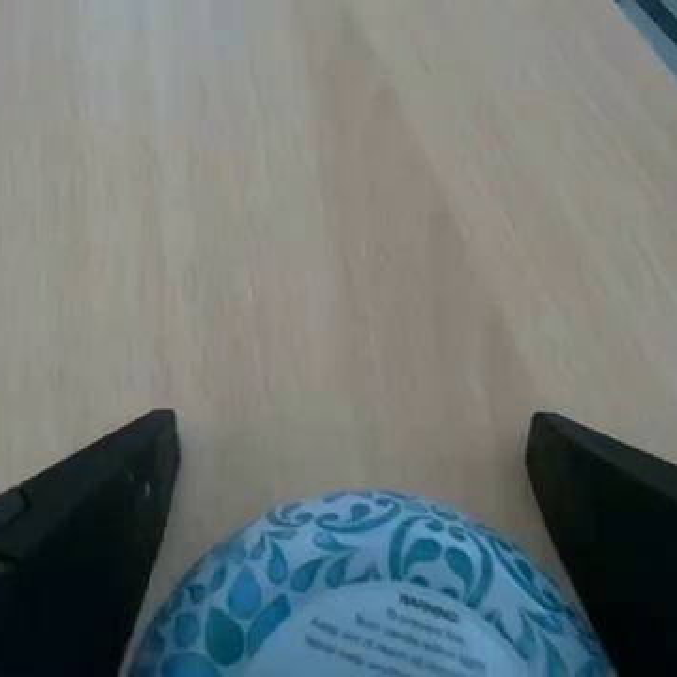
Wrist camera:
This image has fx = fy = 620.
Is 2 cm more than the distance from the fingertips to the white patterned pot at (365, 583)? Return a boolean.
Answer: false
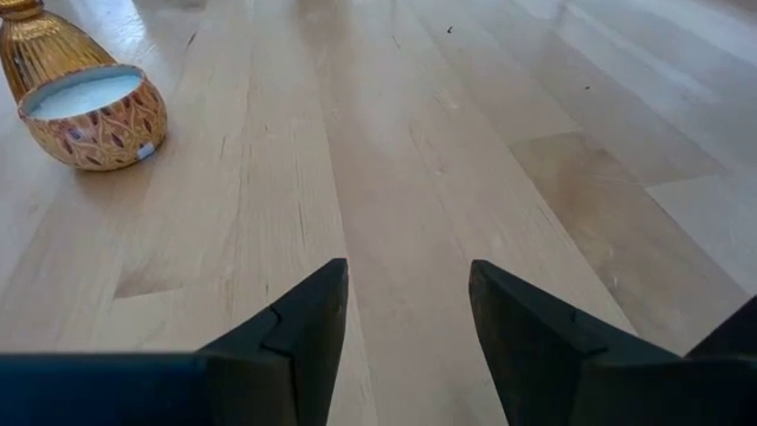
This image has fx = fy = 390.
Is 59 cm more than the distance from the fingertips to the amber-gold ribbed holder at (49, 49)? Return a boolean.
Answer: true
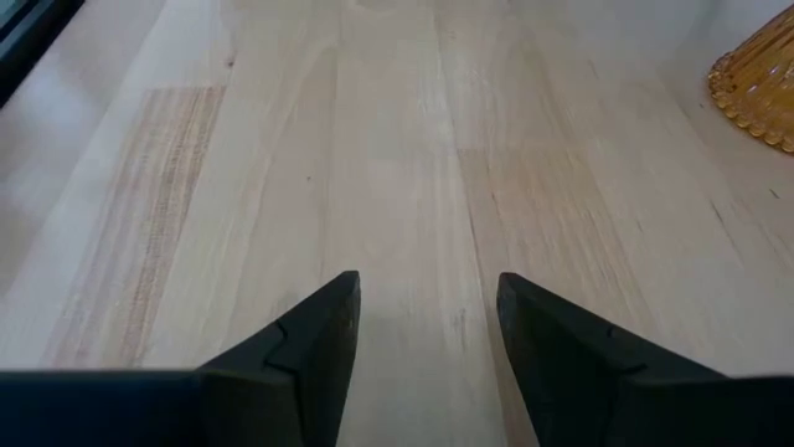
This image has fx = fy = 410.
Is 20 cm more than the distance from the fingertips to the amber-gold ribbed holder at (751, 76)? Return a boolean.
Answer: true
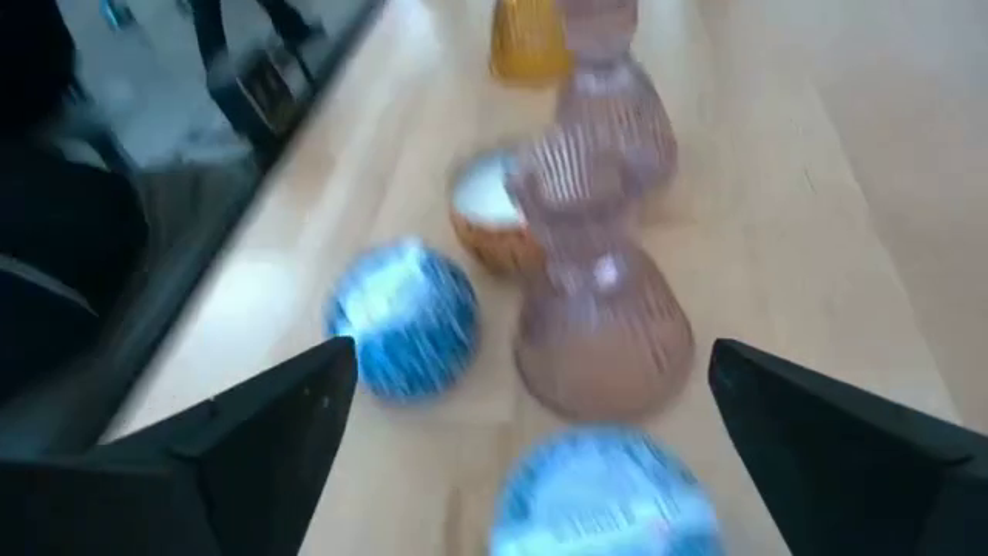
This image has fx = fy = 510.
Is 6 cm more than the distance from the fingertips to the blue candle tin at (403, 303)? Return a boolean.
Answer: false
